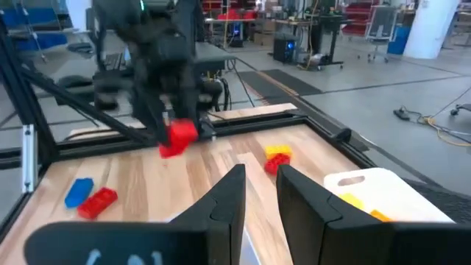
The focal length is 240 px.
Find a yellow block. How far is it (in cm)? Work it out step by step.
Position in the image: (274, 150)
Edges: (266, 153), (290, 150)
Span in the image = sqrt((290 - 266)^2 + (153 - 150)^2) = 24 px
Real span: about 6.4 cm
Depth = focal length * real span / span in the image = 240 * 6.4 / 24 = 64.0 cm
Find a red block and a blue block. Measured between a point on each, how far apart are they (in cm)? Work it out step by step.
Red block: pixel (101, 199), depth: about 45.4 cm
Blue block: pixel (82, 187), depth: about 48.3 cm
Gap across the image: about 5.8 cm
Depth gap = 48.3 - 45.4 = 2.9 cm
Distance = sqrt(gap across the image^2 + depth gap^2) = sqrt(5.8^2 + 2.9^2) = 6.5 cm
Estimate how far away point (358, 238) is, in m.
0.05
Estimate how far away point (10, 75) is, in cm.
47.9
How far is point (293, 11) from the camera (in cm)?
504.2
